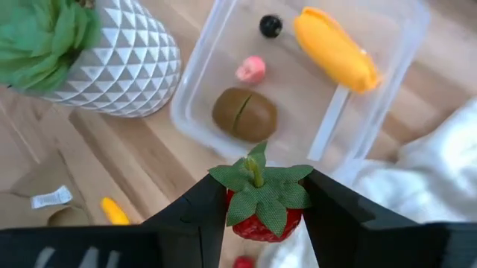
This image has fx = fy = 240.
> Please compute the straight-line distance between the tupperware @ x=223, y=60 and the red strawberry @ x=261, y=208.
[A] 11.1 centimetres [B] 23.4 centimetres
B
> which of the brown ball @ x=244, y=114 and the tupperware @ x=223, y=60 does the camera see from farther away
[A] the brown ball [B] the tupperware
B
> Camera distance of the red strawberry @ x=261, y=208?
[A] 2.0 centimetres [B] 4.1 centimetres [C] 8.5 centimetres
C
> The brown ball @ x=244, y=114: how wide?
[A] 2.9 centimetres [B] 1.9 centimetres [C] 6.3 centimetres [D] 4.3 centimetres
C
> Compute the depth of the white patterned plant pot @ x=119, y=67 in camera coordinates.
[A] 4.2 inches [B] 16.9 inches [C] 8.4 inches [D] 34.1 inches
C
